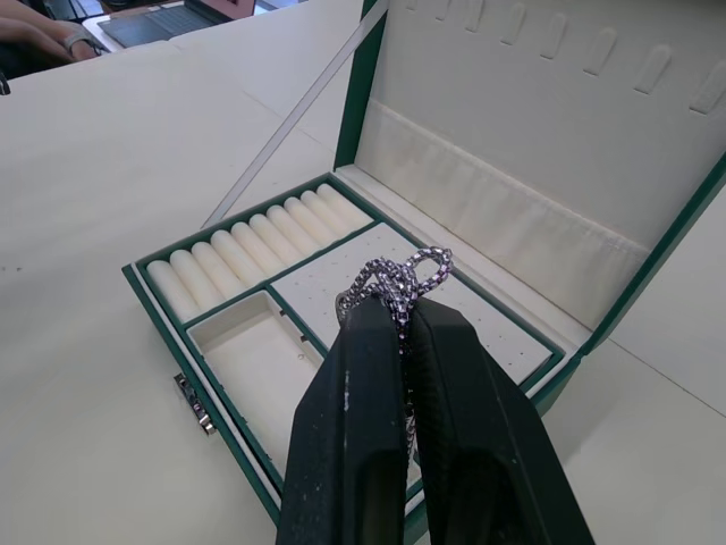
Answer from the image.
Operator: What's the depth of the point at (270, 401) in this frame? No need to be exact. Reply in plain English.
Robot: The range from the camera to the point at (270, 401) is 0.23 m.
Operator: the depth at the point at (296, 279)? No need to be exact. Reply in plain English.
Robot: The picture puts the point at (296, 279) at a depth of 0.27 m.
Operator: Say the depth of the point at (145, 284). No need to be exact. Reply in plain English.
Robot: From the viewpoint of this photo, the point at (145, 284) is 0.27 m away.
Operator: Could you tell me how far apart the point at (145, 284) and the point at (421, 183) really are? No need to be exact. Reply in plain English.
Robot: The real-world distance between the point at (145, 284) and the point at (421, 183) is approximately 0.19 m.
